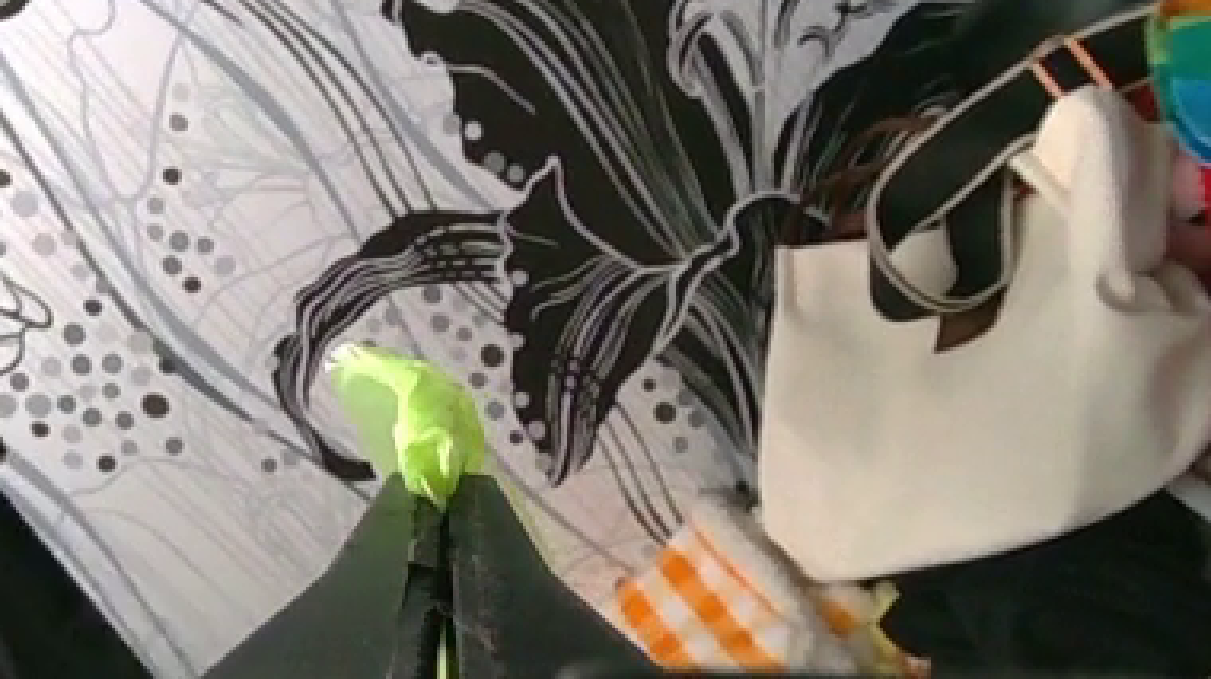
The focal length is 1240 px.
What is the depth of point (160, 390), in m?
0.736
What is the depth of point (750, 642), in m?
0.714
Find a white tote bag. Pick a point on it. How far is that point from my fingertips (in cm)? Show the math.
Where the fingertips would meet: at (437, 492), depth ≈ 14.9 cm
White tote bag: at (913, 457), depth ≈ 69.4 cm
Forward = object depth - fingertip depth = 69.4 - 14.9 = 54.5 cm
Right of the fingertips ≈ 26.6 cm
Down from the fingertips ≈ 4.8 cm
Straight-line distance = sqrt(forward^2 + right^2 + down^2) = sqrt(54.5^2 + 26.6^2 + 4.8^2) = 60.8 cm
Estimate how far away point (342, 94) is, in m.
0.707
